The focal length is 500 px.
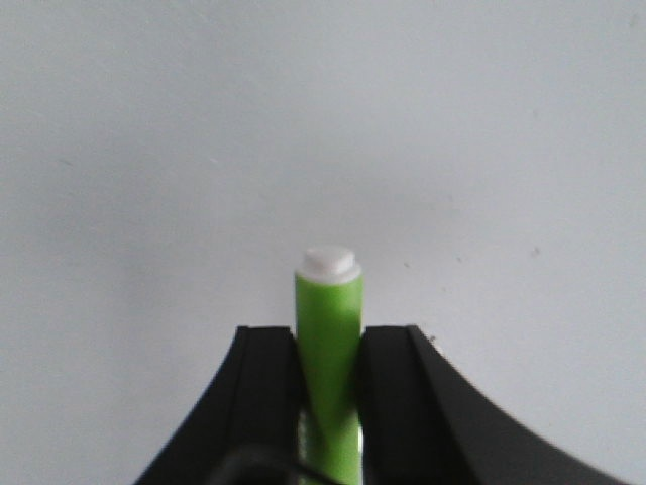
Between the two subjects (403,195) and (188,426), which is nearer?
(188,426)

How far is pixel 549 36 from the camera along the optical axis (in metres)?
0.184

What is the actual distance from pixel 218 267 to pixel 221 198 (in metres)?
0.026

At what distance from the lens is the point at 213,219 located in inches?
7.32

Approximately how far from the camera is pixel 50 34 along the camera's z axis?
176mm

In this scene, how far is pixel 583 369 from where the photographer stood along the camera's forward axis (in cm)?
19.8

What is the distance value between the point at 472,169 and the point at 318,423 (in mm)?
118

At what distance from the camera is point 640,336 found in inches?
7.77

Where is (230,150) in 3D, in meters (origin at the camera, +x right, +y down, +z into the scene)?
(-0.033, -0.030, 0.184)

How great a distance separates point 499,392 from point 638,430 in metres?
0.060

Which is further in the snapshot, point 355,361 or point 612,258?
point 612,258

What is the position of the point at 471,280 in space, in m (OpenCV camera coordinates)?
(0.059, 0.019, 0.193)

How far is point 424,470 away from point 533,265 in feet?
0.448

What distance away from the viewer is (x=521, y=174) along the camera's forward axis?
19.0cm

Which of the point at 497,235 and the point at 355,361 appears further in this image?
the point at 497,235

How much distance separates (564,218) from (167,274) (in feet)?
0.501

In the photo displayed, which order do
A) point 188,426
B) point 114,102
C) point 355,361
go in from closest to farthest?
point 188,426 → point 355,361 → point 114,102

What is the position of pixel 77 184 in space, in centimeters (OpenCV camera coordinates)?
(-8.8, -1.7, 18.2)

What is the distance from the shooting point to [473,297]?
0.194 m

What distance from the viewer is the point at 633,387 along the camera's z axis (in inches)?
7.84

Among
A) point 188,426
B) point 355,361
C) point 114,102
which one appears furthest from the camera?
point 114,102

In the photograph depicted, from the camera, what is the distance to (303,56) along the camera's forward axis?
0.593 feet

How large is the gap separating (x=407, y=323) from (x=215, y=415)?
0.120 metres
